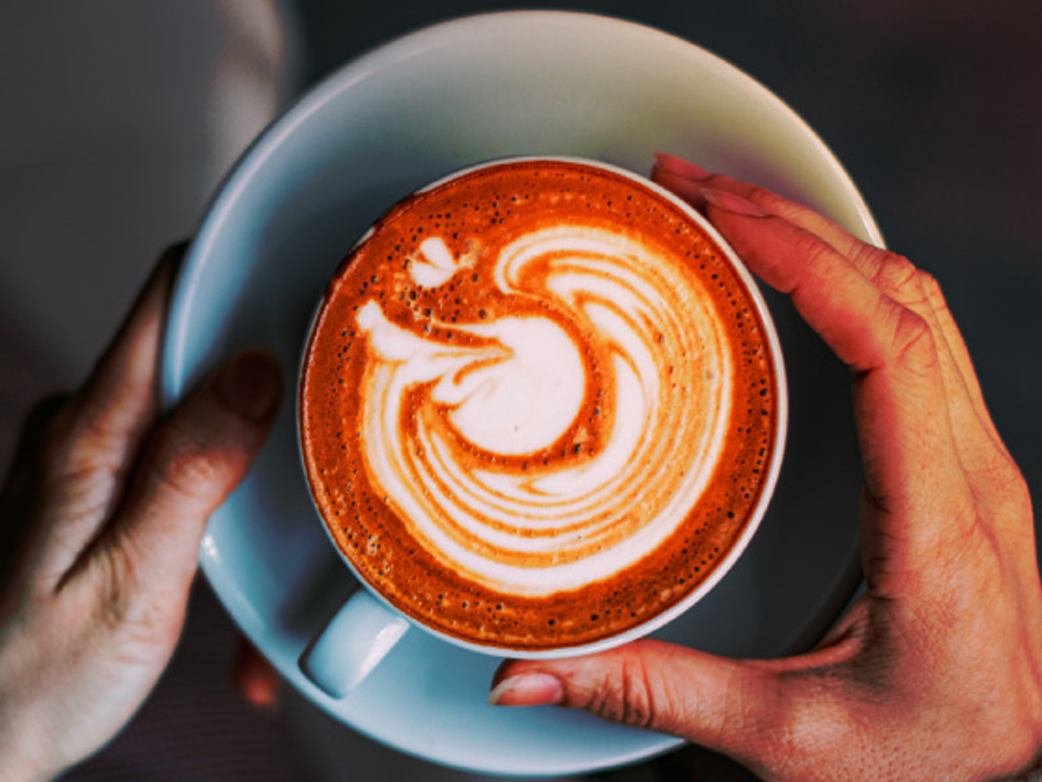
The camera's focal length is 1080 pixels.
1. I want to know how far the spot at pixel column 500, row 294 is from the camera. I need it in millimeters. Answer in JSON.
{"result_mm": 213}
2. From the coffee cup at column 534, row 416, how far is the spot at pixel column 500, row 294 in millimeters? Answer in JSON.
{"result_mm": 25}
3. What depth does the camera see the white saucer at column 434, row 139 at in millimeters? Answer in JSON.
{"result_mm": 235}
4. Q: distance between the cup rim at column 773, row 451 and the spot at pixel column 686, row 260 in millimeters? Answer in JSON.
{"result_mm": 40}
